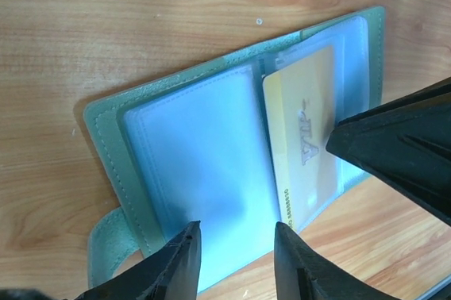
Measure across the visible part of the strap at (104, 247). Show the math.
True size ≈ 1.7 cm
Endpoints: (90, 233), (121, 263)
Size in pixels = sqrt((121 - 90)^2 + (263 - 233)^2) = 43 px
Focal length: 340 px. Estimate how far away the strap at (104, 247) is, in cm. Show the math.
Distance = focal length * true size / size in pixels = 340 * 1.7 / 43 = 13.4 cm
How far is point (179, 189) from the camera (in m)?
0.141
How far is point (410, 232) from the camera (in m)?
0.308
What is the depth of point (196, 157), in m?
0.141
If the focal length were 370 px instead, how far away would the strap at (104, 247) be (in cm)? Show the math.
Distance = focal length * true size / size in pixels = 370 * 1.7 / 43 = 14.6 cm
